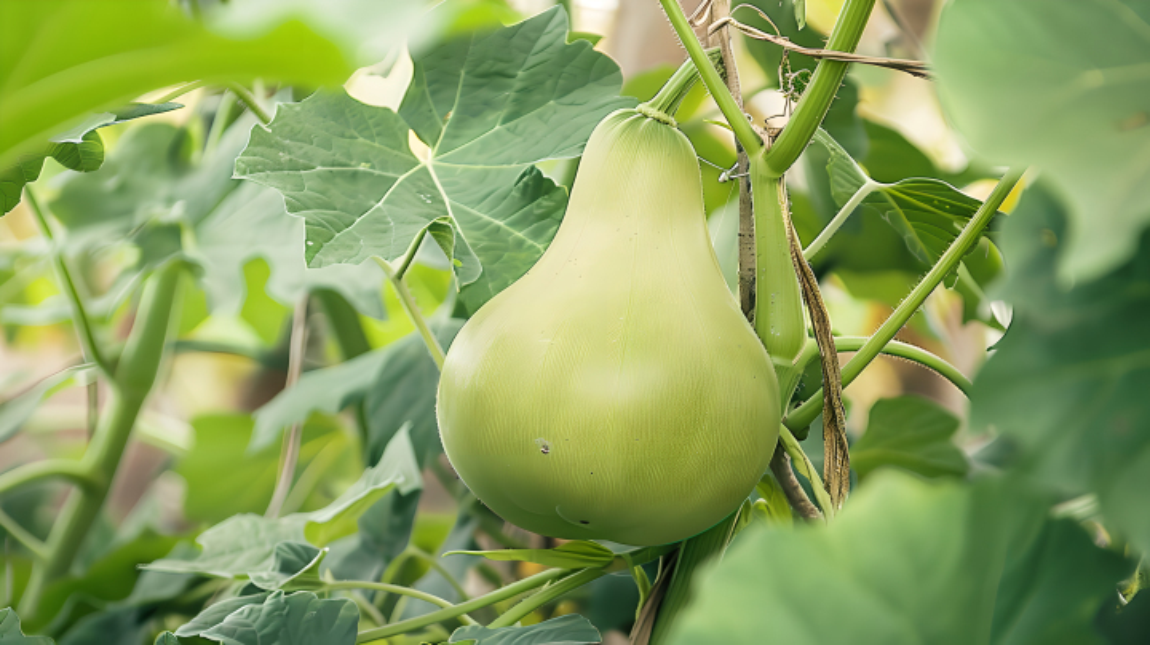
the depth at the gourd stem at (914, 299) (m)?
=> Its depth is about 0.497 metres.
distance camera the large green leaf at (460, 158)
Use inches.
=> Depth: 24.5 inches.
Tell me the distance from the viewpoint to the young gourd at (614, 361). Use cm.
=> It's about 42.8 centimetres away.
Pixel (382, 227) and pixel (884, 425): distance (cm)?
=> roughly 39.7 centimetres
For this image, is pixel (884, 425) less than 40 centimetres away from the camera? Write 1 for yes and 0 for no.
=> 0
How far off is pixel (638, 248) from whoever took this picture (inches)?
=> Looks like 18.4 inches.
